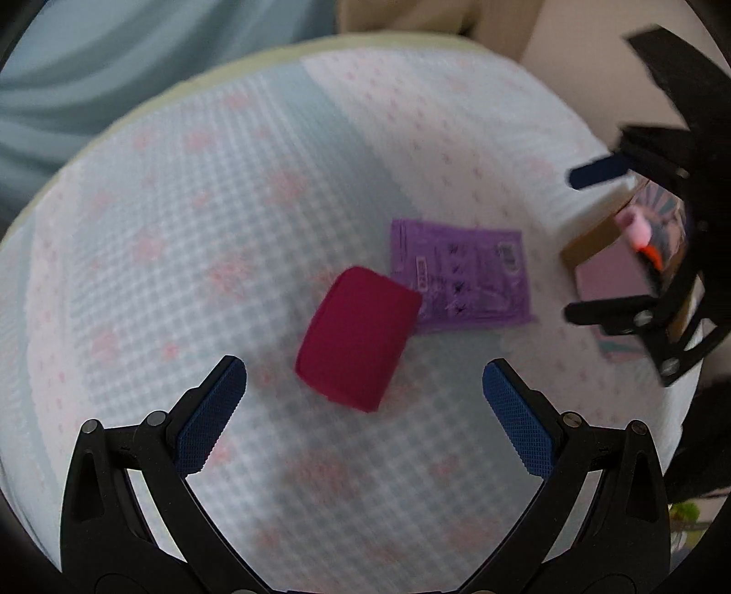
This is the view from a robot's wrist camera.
**Question:** Tell me the distance from the viewpoint to the purple packet seen at (x=470, y=277). [cm] Roughly is fine. Just the number.
**Answer:** 27

**Question:** For this image, determine the depth of the red pouch seen at (x=361, y=326). [cm] Roughly is fine. Just the number.
**Answer:** 20

**Question:** What would you say the width of the red pouch seen at (x=361, y=326) is (cm)? Roughly is fine. Just the number.
**Answer:** 7

**Question:** Estimate the physical length of the red pouch seen at (x=361, y=326) from the picture. [cm] Roughly is fine. Just the number.
**Answer:** 10

**Question:** How distant is the red pouch seen at (x=361, y=326) from the bed cover seen at (x=196, y=236) (cm)? Roughly is fine. Just the number.
**Answer:** 20

